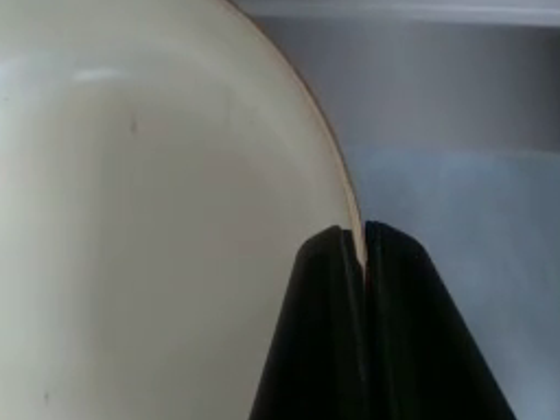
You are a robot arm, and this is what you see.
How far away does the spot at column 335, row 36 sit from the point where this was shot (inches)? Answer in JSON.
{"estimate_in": 28.3}
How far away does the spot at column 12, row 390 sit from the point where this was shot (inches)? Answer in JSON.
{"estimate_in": 7.1}
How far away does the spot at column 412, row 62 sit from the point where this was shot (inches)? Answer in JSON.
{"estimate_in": 27.6}
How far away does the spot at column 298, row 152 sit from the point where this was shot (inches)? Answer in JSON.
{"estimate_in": 6.2}
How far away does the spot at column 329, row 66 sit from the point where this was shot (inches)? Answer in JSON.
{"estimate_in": 28.4}
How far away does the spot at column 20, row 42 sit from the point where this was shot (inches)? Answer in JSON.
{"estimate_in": 7.2}
